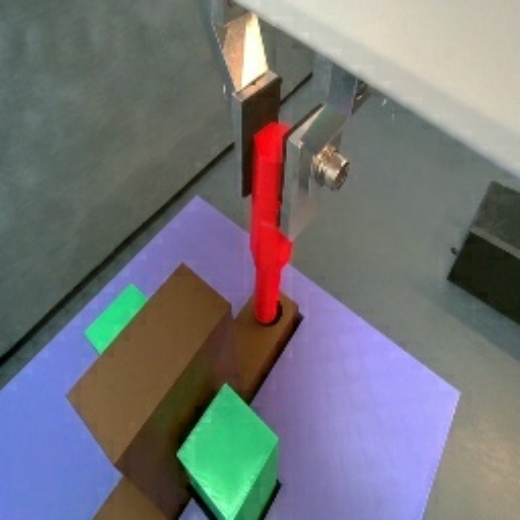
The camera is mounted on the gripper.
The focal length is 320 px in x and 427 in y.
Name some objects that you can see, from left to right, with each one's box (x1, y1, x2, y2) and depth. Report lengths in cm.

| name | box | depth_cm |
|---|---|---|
| purple board | [0, 199, 459, 520] | 18.3 |
| brown block | [69, 266, 238, 518] | 11.7 |
| green block | [85, 284, 146, 355] | 16.5 |
| green block | [177, 384, 278, 520] | 12.7 |
| brown block | [236, 295, 301, 402] | 20.2 |

